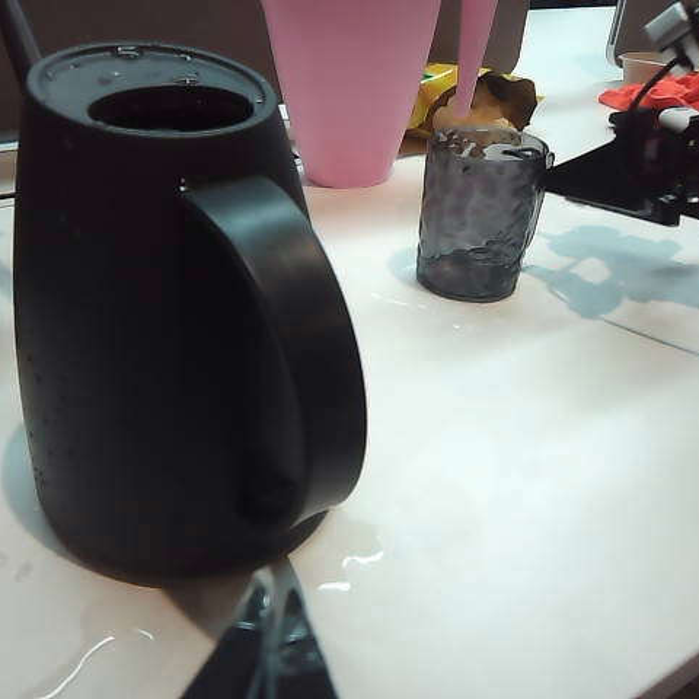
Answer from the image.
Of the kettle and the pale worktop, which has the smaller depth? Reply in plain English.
The kettle is nearer.
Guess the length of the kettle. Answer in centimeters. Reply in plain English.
Roughly 20.3 cm at its longest.
